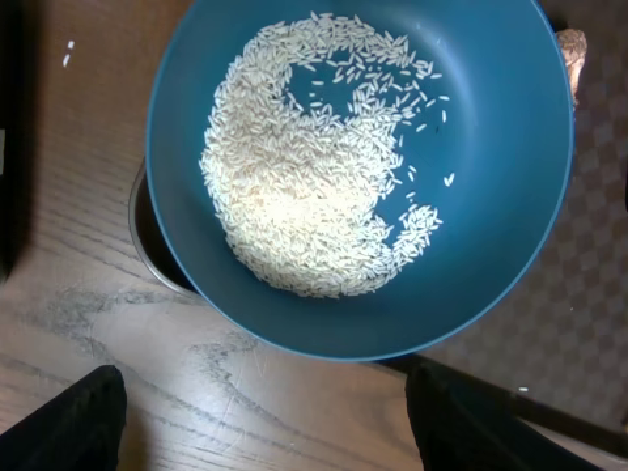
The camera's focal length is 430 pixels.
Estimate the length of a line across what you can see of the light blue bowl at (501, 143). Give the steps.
True size ~ 19.8 cm
Edge pixels: (148, 179), (567, 179)
Apparent size = 567 - 148 = 419 px
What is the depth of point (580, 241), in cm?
26.7
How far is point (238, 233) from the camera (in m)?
0.23
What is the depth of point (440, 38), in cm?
22.4
